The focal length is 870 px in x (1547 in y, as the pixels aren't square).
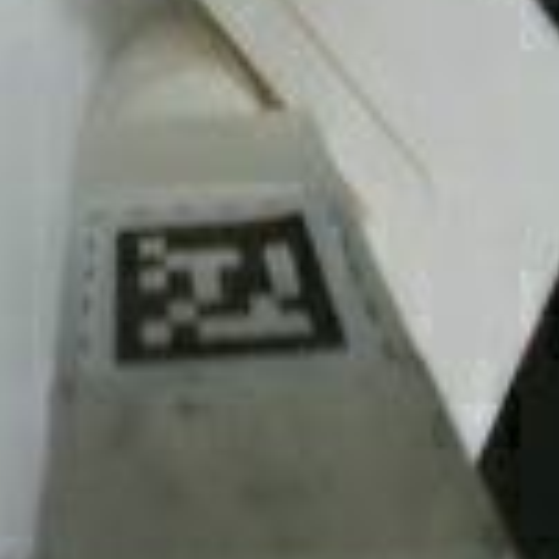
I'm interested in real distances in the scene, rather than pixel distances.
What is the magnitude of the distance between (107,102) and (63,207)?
19 mm

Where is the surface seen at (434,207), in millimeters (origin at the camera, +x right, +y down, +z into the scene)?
(23, -6, 132)

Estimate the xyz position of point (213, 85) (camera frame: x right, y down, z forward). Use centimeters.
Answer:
(-1.0, -1.6, 12.6)

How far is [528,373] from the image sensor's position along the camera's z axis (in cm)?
17.2

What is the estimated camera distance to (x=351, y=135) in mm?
128

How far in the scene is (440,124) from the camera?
0.131 m

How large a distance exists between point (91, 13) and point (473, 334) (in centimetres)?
6.7

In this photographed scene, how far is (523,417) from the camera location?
0.174m

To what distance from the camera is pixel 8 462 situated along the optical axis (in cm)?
15.4

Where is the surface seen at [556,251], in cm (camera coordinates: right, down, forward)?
(4.1, -0.3, 13.7)

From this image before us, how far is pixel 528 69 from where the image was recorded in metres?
0.132

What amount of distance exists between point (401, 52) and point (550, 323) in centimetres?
5.9

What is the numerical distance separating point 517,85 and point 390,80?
0.062ft

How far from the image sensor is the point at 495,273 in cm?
13.6

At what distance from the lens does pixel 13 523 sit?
0.511 ft

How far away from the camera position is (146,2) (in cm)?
14.4

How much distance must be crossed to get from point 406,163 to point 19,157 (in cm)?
6.4

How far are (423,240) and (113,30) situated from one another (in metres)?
0.054
